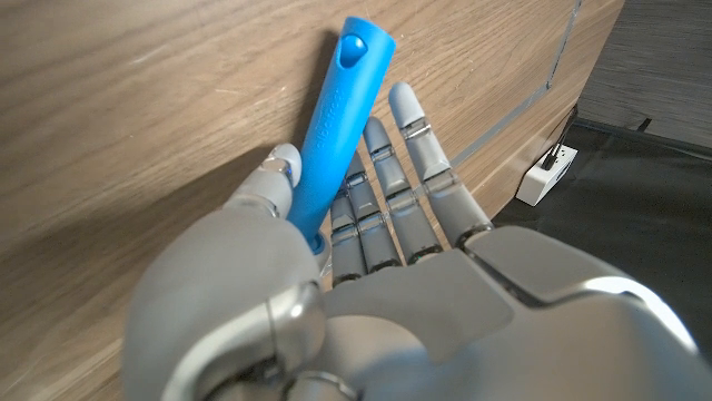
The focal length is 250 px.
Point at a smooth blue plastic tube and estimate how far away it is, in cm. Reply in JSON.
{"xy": [364, 50], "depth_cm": 11.5}
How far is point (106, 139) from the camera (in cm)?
10.3
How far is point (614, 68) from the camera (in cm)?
132.4
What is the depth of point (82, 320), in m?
0.131
